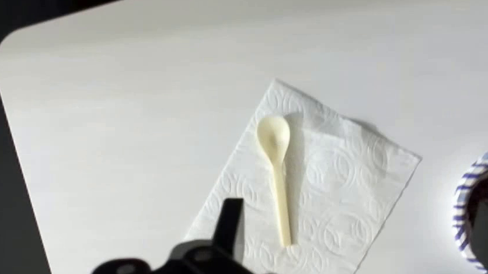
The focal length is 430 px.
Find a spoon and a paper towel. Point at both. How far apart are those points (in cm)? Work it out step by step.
Spoon: pixel (272, 130), depth ≈ 46.1 cm
Paper towel: pixel (347, 167), depth ≈ 45.8 cm
Offset in the image plane ≈ 9.0 cm
Depth offset = 46.1 - 45.8 = 0.3 cm
Distance = √(offset in the image plane² + depth offset²) = √(9.0² + 0.3²) = 9.0 cm
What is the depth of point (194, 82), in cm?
46.7
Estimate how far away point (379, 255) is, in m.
0.47
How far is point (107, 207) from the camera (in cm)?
48.1
